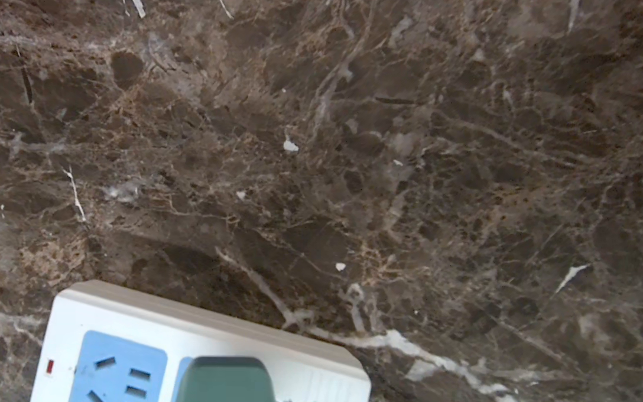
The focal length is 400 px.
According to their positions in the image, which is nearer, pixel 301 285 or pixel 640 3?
pixel 301 285

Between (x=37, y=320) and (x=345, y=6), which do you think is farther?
(x=345, y=6)

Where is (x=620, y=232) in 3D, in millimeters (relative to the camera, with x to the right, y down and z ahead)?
(129, 13, 216)

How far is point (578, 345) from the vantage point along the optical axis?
0.687 feet

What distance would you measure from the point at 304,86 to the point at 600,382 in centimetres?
18.0

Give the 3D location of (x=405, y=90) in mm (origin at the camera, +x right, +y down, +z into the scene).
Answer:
(36, -48, 201)

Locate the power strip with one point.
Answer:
(211,321)

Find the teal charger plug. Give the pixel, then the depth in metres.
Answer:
(223,386), 0.097 metres

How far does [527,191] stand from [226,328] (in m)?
0.15

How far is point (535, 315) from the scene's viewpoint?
0.21 meters

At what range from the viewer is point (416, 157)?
0.20 metres

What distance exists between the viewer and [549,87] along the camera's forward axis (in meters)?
0.21

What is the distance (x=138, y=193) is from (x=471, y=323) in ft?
0.53

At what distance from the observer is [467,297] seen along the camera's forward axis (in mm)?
201

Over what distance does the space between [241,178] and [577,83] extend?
16.0 centimetres

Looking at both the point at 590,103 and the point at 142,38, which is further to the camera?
the point at 590,103

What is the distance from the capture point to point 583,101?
0.712 feet

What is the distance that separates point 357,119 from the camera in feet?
0.64

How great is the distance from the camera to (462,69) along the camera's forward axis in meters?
0.21
